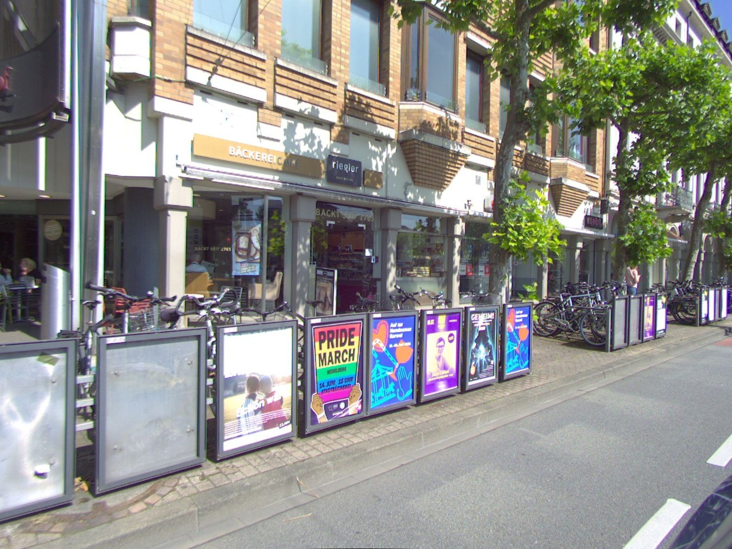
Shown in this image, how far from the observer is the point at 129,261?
27.6ft

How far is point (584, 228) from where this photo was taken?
54.8ft

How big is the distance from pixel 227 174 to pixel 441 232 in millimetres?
6622

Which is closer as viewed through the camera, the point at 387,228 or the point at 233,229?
the point at 233,229

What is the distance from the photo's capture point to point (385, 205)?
10586mm

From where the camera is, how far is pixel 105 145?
7340mm

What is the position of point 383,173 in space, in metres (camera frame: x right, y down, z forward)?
(0.40, -2.26, 10.55)

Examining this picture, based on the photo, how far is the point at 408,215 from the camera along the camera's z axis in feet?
42.4

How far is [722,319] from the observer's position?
44.9 feet

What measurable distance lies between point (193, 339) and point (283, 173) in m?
3.42

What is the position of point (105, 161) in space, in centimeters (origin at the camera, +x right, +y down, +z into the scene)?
(-424, -177, 733)

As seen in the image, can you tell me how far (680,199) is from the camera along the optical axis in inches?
854

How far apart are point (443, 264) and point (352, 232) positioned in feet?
13.2

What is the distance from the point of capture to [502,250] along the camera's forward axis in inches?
319

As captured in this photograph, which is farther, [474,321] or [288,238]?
[288,238]

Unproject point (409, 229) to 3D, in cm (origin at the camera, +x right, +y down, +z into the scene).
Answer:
(108, -109, 1138)

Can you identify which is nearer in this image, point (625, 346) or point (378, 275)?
point (625, 346)

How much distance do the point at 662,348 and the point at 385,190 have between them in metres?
6.35

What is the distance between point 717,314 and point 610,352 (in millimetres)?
7615

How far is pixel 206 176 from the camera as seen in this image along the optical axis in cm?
749

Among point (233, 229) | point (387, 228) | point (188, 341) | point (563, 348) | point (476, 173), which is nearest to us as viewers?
point (188, 341)

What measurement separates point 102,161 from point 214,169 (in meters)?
1.76

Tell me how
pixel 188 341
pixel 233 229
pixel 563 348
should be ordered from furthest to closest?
1. pixel 233 229
2. pixel 563 348
3. pixel 188 341
